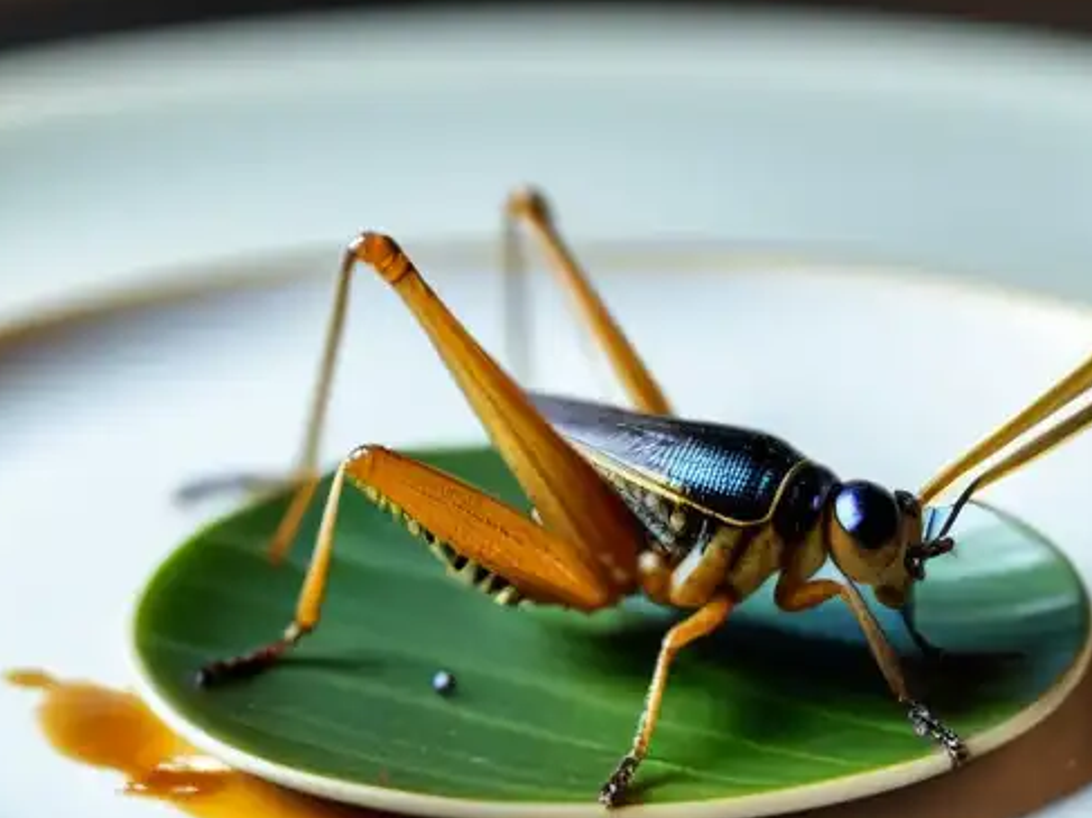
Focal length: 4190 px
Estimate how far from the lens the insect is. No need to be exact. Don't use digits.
Forty-three centimetres
